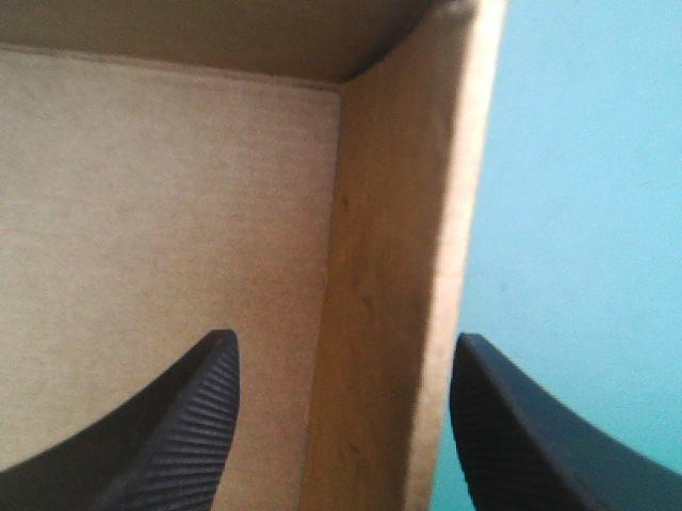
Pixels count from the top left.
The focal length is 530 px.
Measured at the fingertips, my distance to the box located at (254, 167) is 7.8 cm.
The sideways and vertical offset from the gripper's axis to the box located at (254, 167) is 3.0 cm left and 3.2 cm up.
